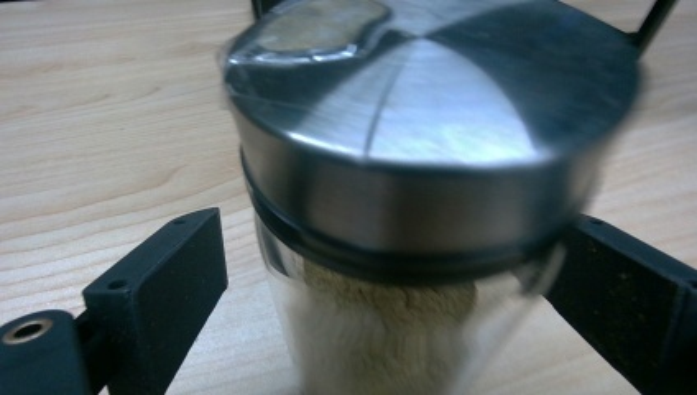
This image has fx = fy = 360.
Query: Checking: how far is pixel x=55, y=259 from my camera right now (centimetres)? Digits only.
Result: 14
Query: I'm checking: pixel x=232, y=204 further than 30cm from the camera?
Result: no
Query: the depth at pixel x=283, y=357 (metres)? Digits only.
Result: 0.11
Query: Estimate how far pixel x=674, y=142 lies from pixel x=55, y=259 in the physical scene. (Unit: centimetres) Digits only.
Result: 33
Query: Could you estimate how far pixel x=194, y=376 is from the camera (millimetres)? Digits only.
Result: 117
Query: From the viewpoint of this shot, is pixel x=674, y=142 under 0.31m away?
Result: yes
